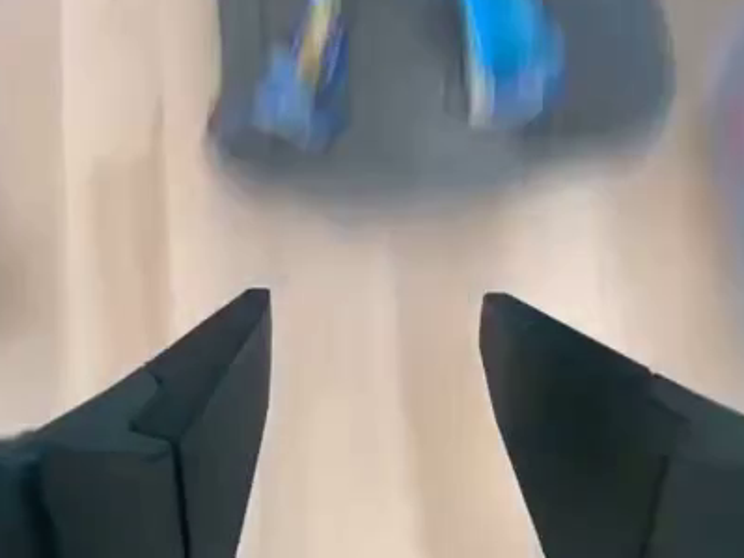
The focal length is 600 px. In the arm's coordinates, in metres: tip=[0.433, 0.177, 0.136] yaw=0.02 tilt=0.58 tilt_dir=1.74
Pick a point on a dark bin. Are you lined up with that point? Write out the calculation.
Dark bin: pixel (431, 36)
Spot straight below the gripper: (377, 340)
Error right in the image ~ 0.027 m
Error up in the image ~ 0.128 m
Image right, in the arm's axes = (cos(yaw), sin(yaw)) = (cos(0.02), sin(0.02)) = (1.000, 0.020)
Image up, in the arm's axes = (-sin(yaw), cos(yaw)) = (-0.020, 1.000)
Move = error right * image right + error up * image up = 0.027 * (1.000, 0.020) + 0.128 * (-0.020, 1.000) = (0.024, 0.129) m
New position = tip + move = (0.433, 0.177) + (0.024, 0.129) = (0.457, 0.306) m
Length of the move = sqrt(0.024**2 + 0.129**2) = 0.131 m
Lined up (within 0.02 m)? 0.131 >= 0.02, so no
